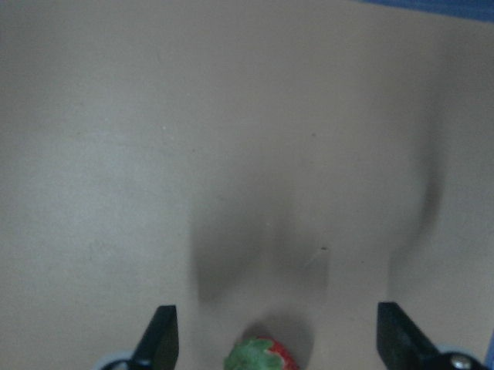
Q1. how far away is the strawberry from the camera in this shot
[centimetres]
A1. 14.8 centimeters

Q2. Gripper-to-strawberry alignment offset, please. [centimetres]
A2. left 0.9 centimeters, down 1.0 centimeters

